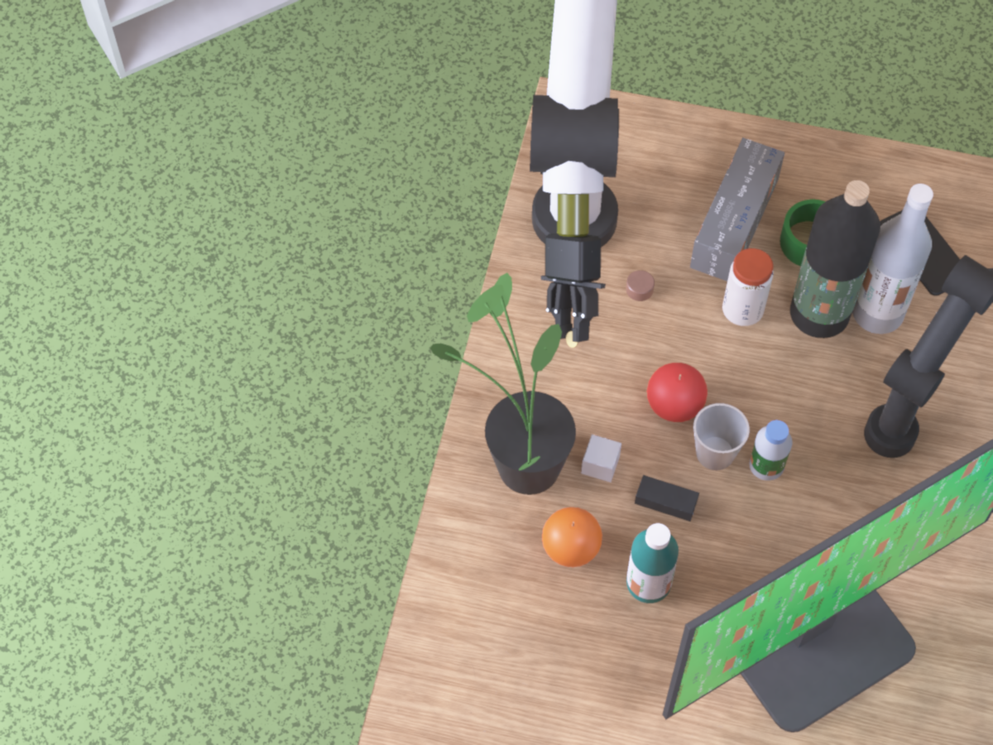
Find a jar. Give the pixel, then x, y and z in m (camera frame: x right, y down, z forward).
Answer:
[748, 286], at (0.352, -0.120, 2.460)

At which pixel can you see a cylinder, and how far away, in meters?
(640, 285), 2.559 meters

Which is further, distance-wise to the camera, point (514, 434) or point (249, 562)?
point (249, 562)

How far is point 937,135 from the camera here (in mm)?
3559

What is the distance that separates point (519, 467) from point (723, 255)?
469mm

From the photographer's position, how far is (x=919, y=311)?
100.96 inches

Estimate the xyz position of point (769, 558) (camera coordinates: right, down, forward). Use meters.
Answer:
(0.369, 0.251, 2.378)

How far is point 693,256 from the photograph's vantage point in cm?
257.1

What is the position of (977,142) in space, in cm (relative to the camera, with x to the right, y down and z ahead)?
(97.0, -46.3, 354.9)

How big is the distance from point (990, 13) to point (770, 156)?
134.3cm

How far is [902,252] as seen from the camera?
2372 mm

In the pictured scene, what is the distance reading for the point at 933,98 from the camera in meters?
3.603

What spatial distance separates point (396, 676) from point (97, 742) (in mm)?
880

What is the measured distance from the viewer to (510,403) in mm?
2369

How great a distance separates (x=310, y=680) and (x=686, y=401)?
3.147 ft

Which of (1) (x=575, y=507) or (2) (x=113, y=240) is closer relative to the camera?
(1) (x=575, y=507)

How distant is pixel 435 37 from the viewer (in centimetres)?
368.3

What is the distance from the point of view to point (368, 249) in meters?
3.430

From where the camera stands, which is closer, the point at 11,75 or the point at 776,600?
the point at 776,600
